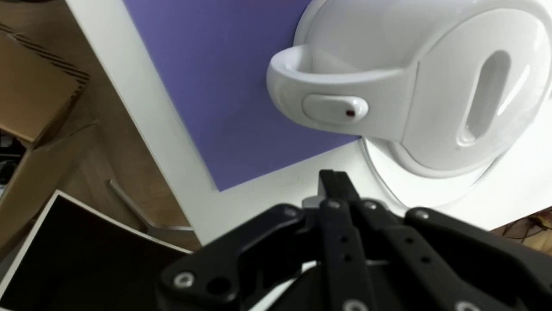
What length does the oval white switch at (330, 109) have?
0.039 m
How far off is the oval white switch at (330, 109) from whoever took this picture?
0.185 m
Planning a pinch grasp: is the oval white switch at (330, 109) narrower than the 0.04 m finger gap?
yes
